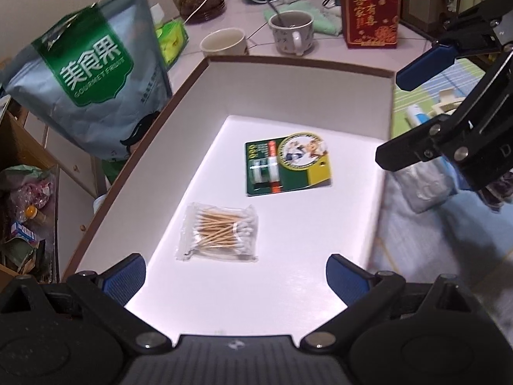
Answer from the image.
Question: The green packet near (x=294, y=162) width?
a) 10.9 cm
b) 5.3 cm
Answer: a

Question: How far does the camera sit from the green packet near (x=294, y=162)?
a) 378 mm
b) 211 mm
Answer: a

